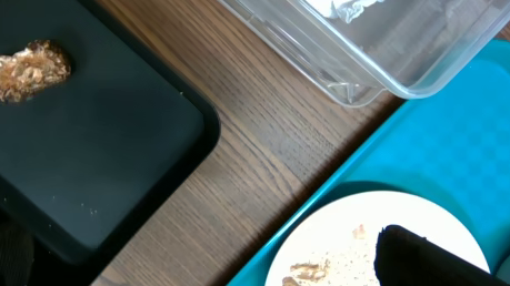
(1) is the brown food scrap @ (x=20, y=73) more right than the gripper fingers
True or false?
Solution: False
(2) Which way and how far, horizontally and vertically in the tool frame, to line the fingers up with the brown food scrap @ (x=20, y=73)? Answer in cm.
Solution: Left by 14 centimeters, then down by 2 centimeters
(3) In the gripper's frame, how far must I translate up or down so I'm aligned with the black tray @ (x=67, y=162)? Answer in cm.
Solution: Down by 10 centimeters
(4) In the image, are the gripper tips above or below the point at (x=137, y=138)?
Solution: Below
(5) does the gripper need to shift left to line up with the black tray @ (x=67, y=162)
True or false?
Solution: True
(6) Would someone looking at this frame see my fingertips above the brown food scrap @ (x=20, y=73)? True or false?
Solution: False
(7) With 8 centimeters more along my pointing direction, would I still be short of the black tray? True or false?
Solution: True
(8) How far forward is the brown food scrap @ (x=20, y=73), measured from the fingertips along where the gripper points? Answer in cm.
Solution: About 19 centimeters
